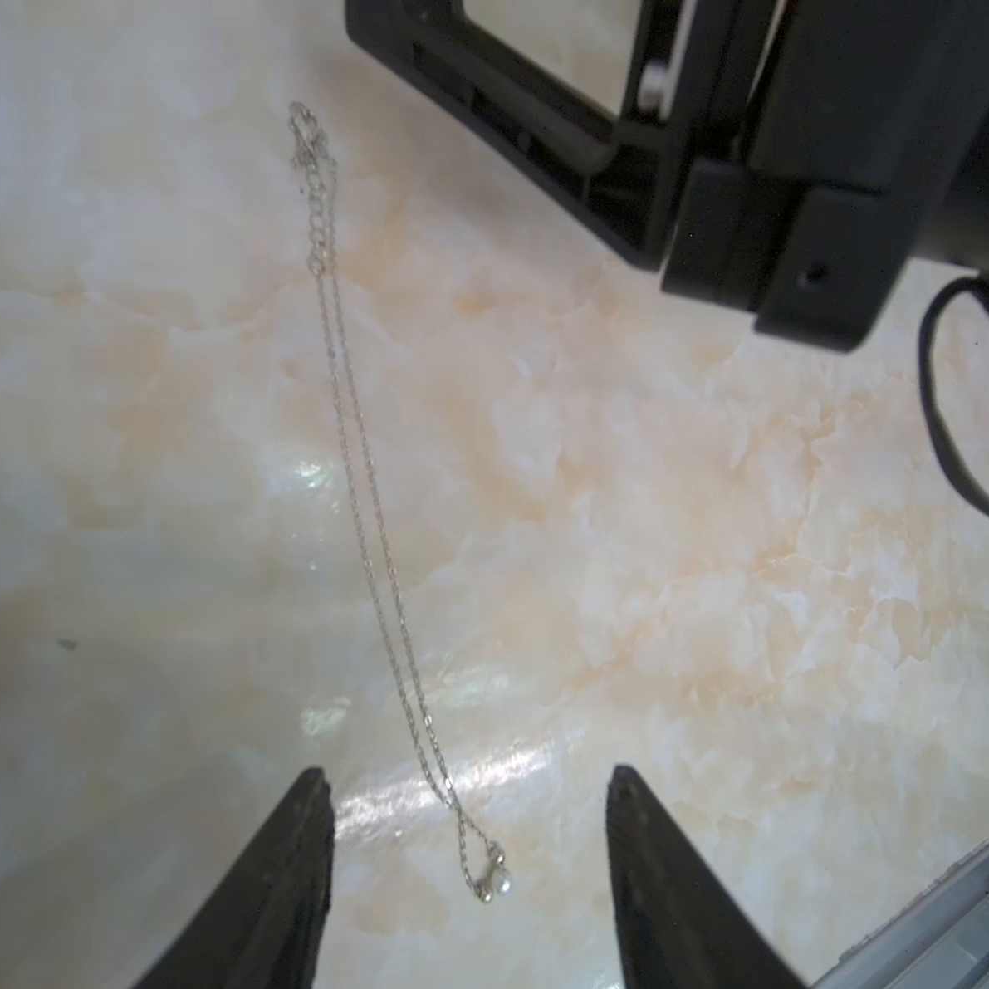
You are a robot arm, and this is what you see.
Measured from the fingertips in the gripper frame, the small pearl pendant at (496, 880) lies 0.6 centimeters right, 6.5 centimeters down and 2.5 centimeters forward.
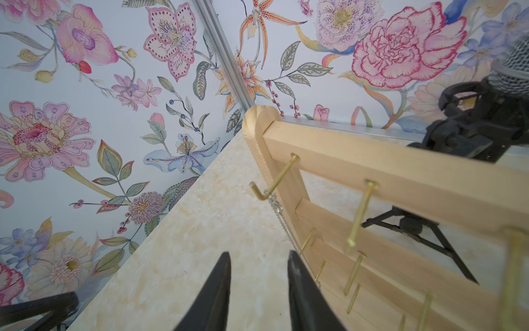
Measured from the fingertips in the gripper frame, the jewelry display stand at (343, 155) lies 3.8 centimeters right, 5.2 centimeters up and 1.4 centimeters forward.
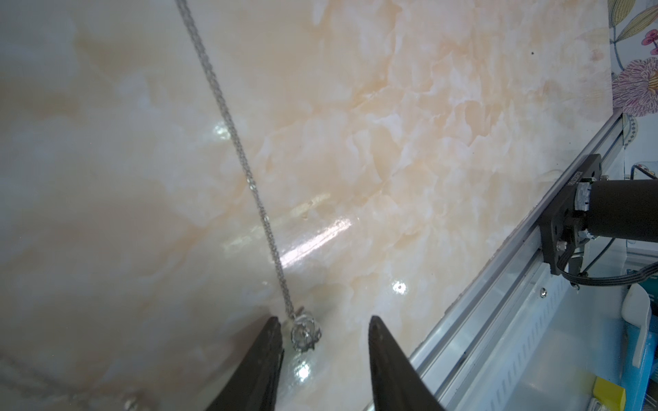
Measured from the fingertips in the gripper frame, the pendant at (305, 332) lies 0.9 centimeters left, 1.1 centimeters down and 0.6 centimeters forward.
